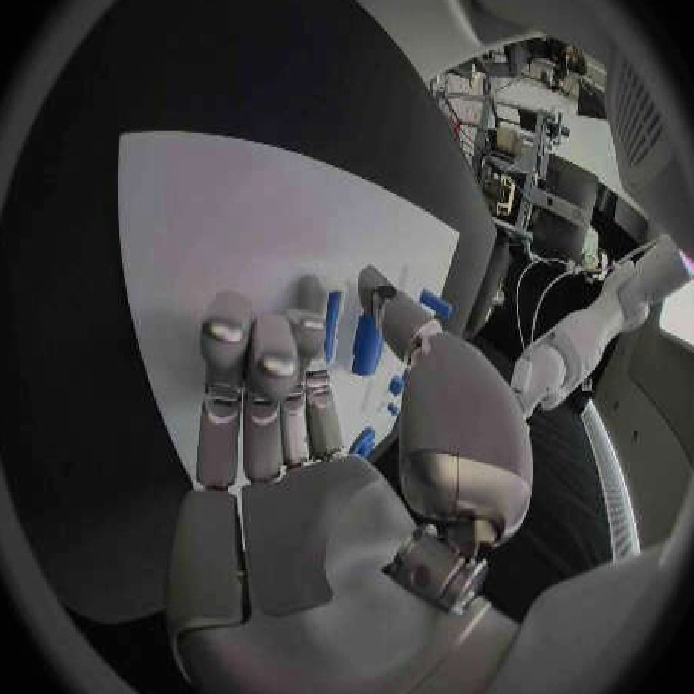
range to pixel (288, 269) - 12.1 cm.
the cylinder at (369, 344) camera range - 16.8 cm.
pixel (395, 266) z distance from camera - 19.8 cm.
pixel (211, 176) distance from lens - 6.9 cm.
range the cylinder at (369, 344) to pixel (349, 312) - 3.0 cm.
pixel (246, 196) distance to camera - 8.5 cm.
